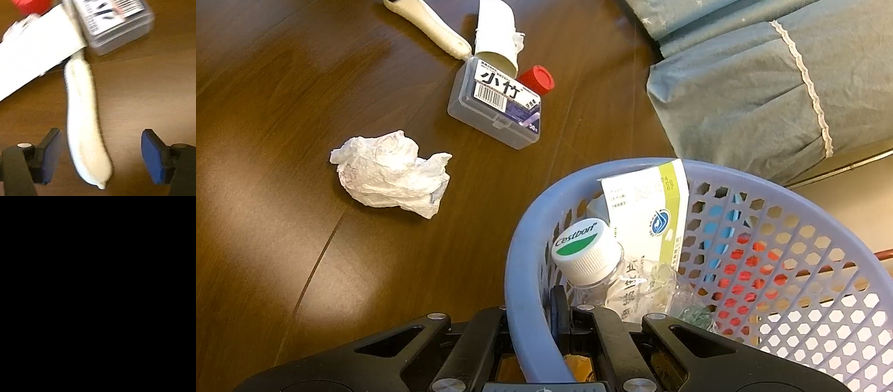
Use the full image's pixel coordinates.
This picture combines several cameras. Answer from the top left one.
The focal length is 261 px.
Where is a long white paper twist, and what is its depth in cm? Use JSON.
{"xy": [82, 121], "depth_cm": 19.0}
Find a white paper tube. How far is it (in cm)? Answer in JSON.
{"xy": [25, 57], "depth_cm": 20.7}
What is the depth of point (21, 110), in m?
0.211
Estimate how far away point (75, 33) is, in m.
0.206
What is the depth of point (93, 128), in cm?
19.0
